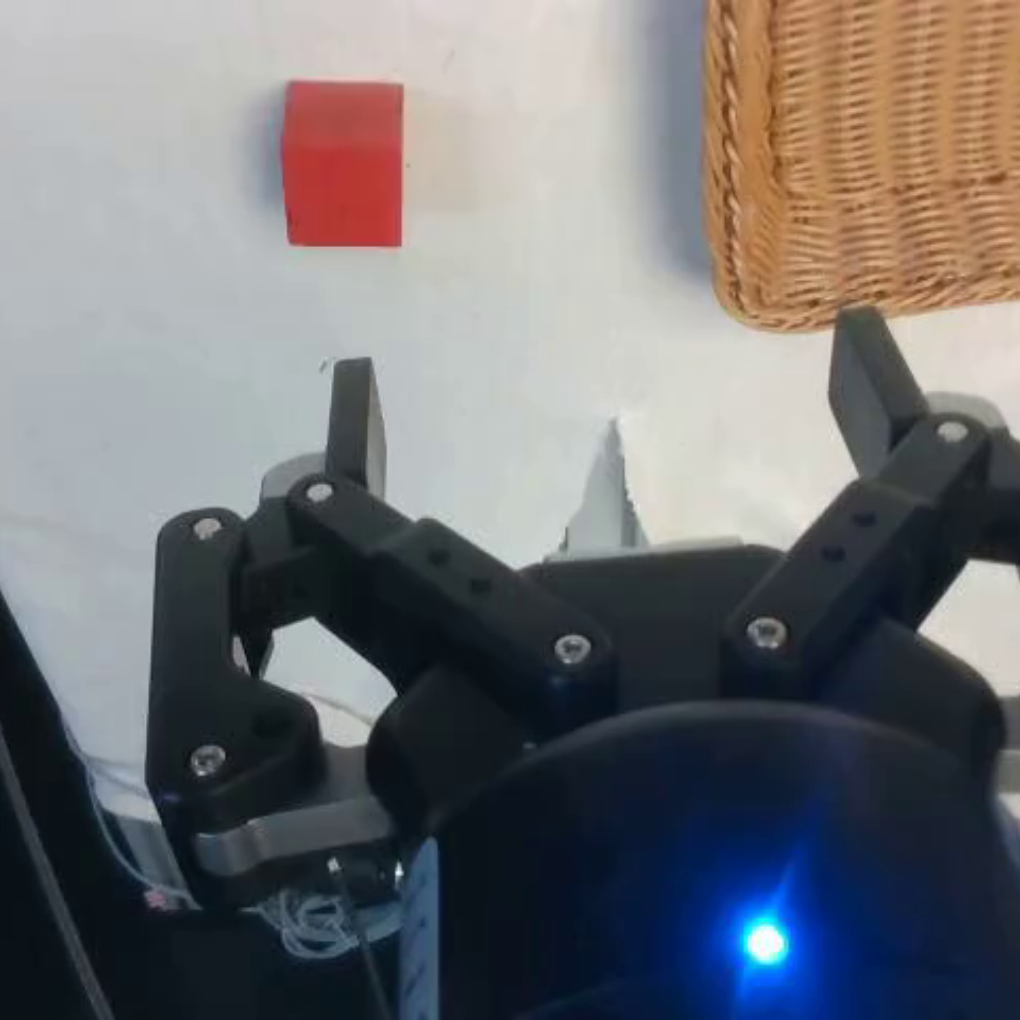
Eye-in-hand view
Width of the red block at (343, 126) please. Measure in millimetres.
approx. 48 mm

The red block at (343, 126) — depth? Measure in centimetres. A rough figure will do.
approx. 53 cm

